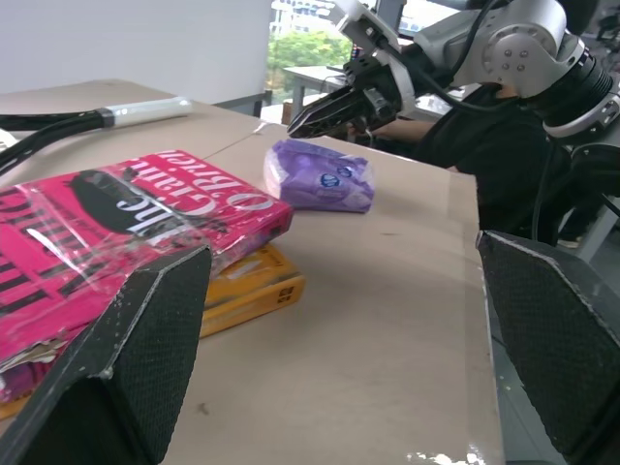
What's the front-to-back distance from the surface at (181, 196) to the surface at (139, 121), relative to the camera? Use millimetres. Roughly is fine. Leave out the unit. 247
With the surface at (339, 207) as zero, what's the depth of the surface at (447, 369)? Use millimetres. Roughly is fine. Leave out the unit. -180
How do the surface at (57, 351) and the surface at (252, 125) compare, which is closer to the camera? surface at (57, 351)
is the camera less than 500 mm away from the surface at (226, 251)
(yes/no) yes
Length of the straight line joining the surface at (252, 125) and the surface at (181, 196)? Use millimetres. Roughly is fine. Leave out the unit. 384
